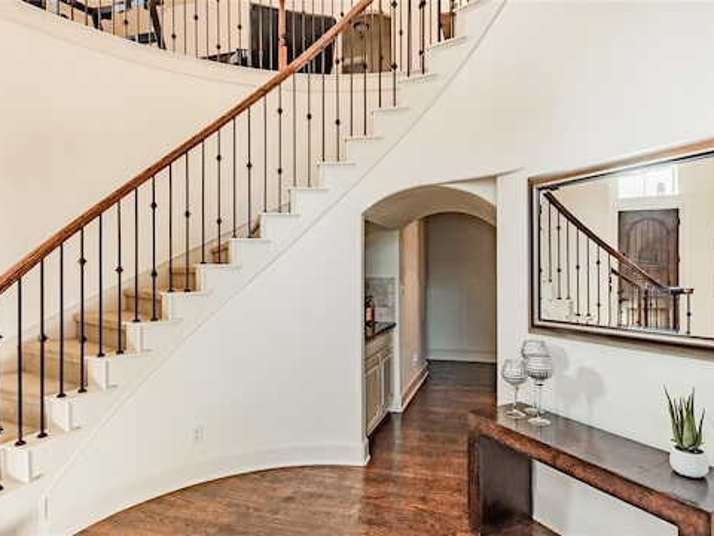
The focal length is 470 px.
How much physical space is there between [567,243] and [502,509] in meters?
1.46

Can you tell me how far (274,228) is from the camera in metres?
3.30

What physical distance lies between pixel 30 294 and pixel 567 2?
3.81 m

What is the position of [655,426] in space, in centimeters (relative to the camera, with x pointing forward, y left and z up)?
(196, -125, -67)

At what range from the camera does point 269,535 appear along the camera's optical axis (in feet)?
8.06

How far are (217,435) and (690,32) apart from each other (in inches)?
129

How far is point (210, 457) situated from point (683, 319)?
2.79 metres

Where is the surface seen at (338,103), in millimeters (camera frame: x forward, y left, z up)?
(4369, 172, 1534)

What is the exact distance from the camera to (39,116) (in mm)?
3376

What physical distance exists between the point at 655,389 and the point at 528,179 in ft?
3.98

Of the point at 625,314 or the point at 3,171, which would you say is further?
the point at 3,171

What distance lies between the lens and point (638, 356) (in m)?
2.03

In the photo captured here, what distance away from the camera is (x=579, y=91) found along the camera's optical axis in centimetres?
227

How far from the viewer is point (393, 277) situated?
15.3 feet

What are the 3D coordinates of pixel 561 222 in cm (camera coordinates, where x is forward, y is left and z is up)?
(245, -108, 24)

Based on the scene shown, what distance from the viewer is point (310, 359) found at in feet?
11.1

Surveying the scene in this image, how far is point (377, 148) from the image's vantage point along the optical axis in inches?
131

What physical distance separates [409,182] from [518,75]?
0.94 metres

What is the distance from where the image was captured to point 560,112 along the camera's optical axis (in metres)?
2.38

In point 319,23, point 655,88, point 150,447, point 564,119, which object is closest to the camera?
point 655,88

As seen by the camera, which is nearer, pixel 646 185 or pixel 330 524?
pixel 646 185

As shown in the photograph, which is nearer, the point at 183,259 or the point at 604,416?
the point at 604,416

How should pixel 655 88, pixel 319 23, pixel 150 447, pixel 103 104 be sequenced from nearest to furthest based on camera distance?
pixel 655 88 < pixel 150 447 < pixel 103 104 < pixel 319 23
